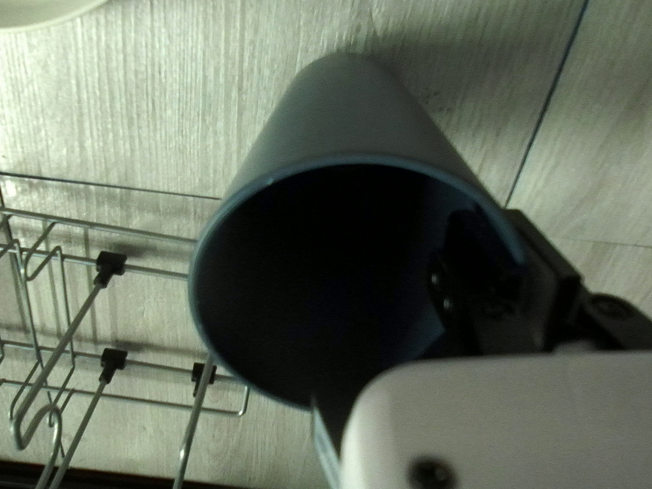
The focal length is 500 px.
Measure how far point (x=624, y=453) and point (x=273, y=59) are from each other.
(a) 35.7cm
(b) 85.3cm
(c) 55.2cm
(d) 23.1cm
(d) 23.1cm

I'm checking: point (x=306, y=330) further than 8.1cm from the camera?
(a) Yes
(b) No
(a) Yes

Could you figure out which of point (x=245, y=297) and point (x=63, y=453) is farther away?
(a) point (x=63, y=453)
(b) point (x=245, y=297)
(a) point (x=63, y=453)

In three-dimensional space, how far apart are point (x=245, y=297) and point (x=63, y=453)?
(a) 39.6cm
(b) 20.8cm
(a) 39.6cm

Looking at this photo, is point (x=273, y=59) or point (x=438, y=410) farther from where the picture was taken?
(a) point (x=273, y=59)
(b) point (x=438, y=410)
(a) point (x=273, y=59)

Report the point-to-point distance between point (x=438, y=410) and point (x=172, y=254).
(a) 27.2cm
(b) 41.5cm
(a) 27.2cm

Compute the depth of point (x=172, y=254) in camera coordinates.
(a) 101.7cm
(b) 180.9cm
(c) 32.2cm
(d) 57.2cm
(c) 32.2cm

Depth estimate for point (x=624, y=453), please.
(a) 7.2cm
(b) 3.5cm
(a) 7.2cm

